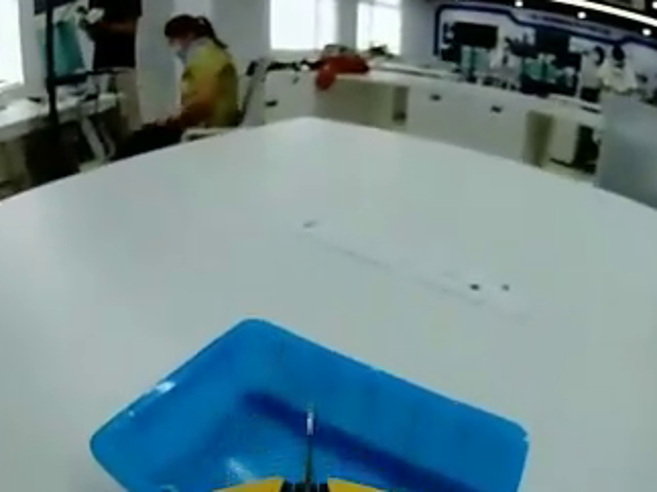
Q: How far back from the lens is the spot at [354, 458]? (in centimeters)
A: approx. 21.3 centimetres
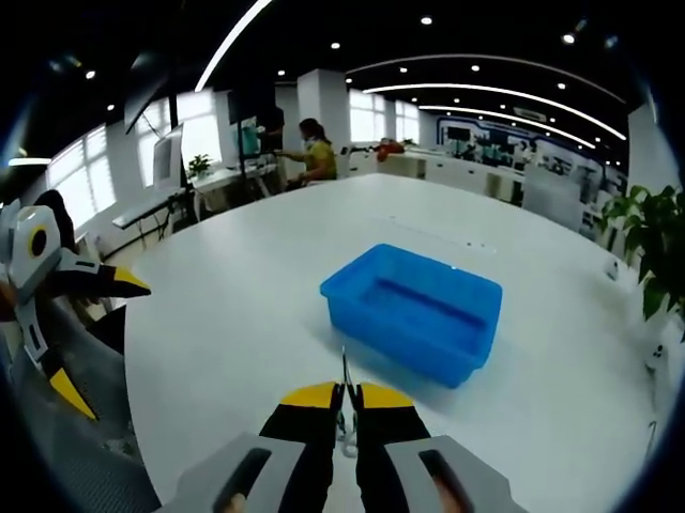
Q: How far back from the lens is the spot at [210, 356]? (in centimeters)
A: approx. 20.7 centimetres
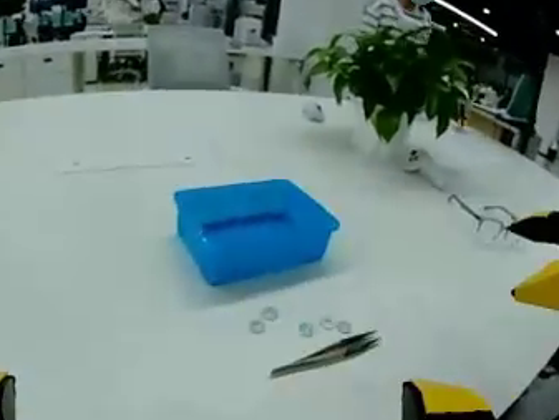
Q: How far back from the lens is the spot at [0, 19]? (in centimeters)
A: approx. 330.5 centimetres
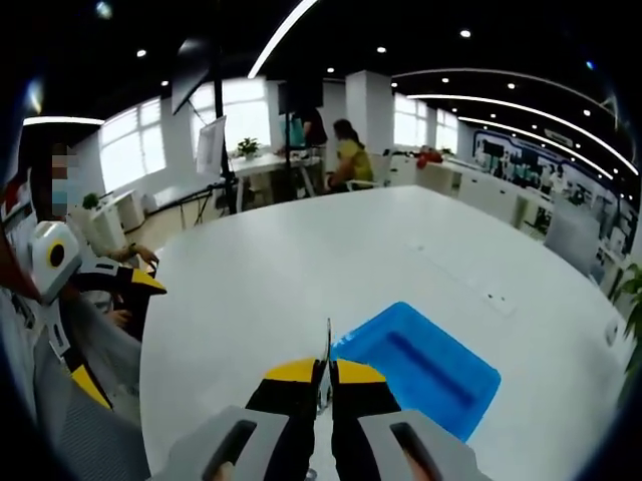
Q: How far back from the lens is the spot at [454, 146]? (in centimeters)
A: approx. 545.2 centimetres
